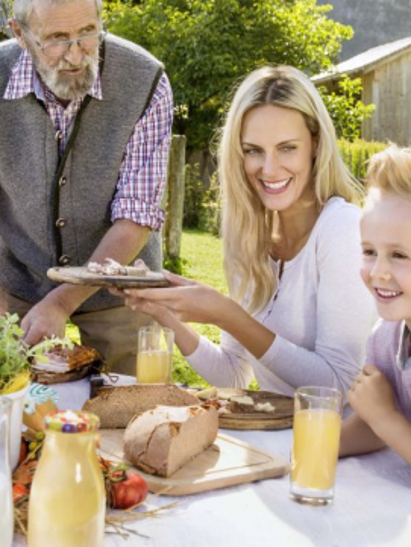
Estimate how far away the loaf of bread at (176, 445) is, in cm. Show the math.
Edge pixels: (122, 437), (217, 437)
Physical size ≈ 20.9 cm
Size in pixels = 217 - 122 = 95 px
Focal length ≈ 840 px
Distance from the camera = focal length * physical size / size in pixels = 840 * 20.9 / 95 = 184.8 cm
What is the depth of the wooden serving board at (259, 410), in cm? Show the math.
Edge pixels: (219, 410), (294, 410)
Physical size ≈ 19.9 cm
Size in pixels = 294 - 219 = 75 px
Distance from the camera = focal length * physical size / size in pixels = 840 * 19.9 / 75 = 222.9 cm
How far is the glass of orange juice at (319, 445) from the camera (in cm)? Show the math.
Edge pixels: (319, 386), (312, 505)
Physical size ≈ 25.0 cm
Size in pixels = sqrt((319 - 312)^2 + (505 - 386)^2) = 119 px
Distance from the camera = focal length * physical size / size in pixels = 840 * 25.0 / 119 = 176.5 cm
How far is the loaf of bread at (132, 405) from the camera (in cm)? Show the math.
Edge pixels: (82, 409), (198, 399)
Physical size ≈ 30.5 cm
Size in pixels = sqrt((198 - 82)^2 + (409 - 399)^2) = 116 px
Distance from the camera = focal length * physical size / size in pixels = 840 * 30.5 / 116 = 220.9 cm
